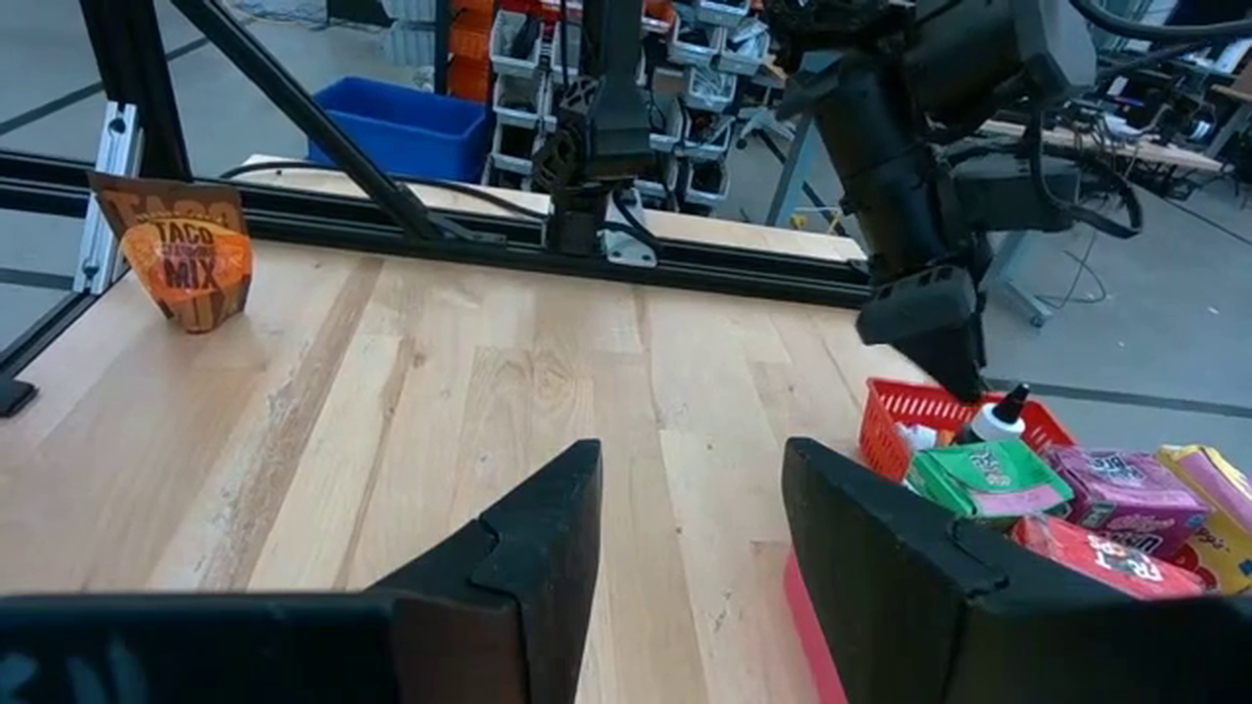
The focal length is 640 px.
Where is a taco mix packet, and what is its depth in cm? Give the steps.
Location: (177, 221)
Edges: (159, 180), (228, 318)
Apparent size = sqrt((228 - 159)^2 + (318 - 180)^2) = 154 px
Real size ≈ 10.7 cm
Depth = focal length * real size / apparent size = 640 * 10.7 / 154 = 44.5 cm
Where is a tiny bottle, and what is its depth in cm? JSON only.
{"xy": [998, 423], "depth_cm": 39.3}
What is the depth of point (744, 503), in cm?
42.9
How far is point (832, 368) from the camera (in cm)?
58.1
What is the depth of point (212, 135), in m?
2.505
